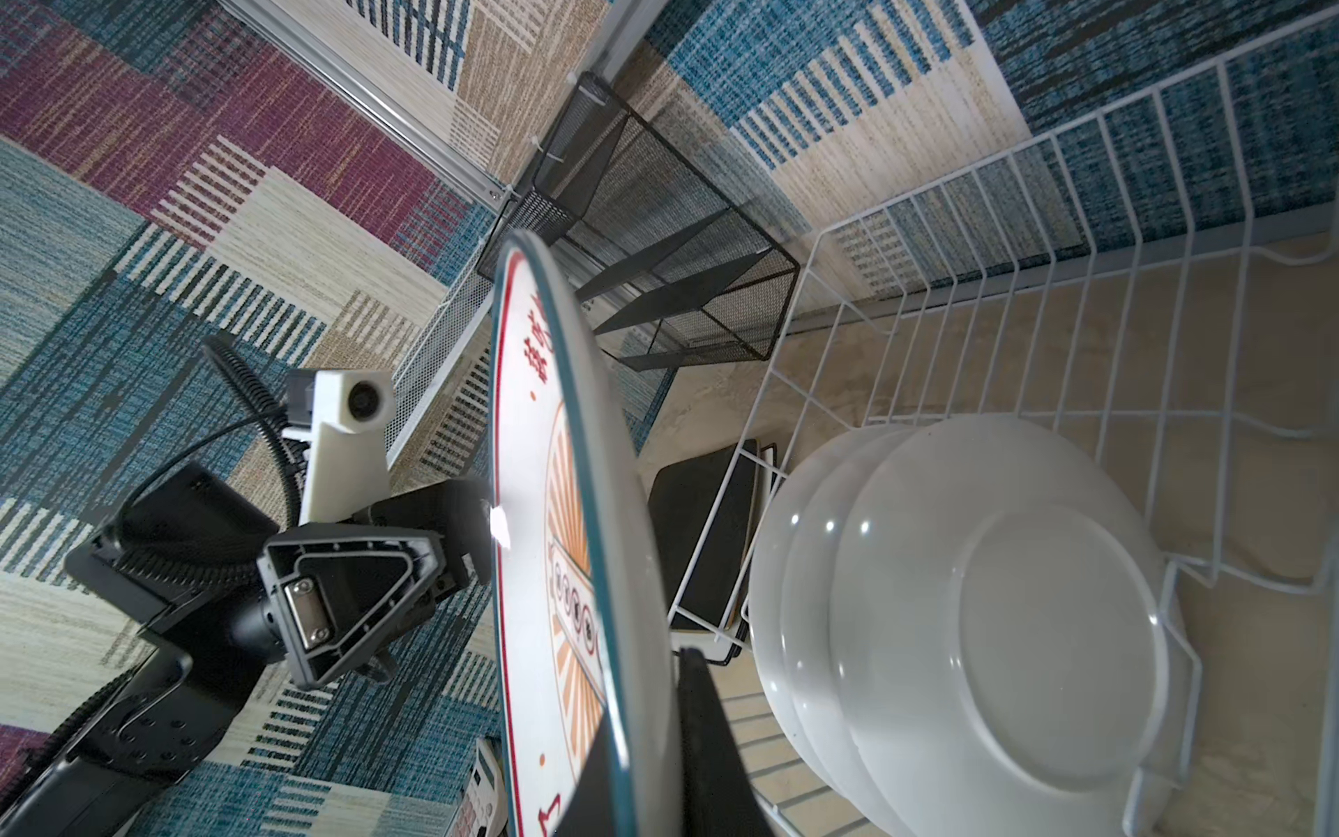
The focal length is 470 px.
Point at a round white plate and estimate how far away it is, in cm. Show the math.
Position in the image: (1001, 640)
Endpoints: (830, 626), (1160, 626)
Span in the image = 1160 - 830 = 330 px
True span ≈ 15.5 cm
Depth = focal length * true span / span in the image = 470 * 15.5 / 330 = 22.1 cm
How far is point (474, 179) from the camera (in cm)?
75.0
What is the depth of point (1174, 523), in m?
0.272
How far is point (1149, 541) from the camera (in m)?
0.238
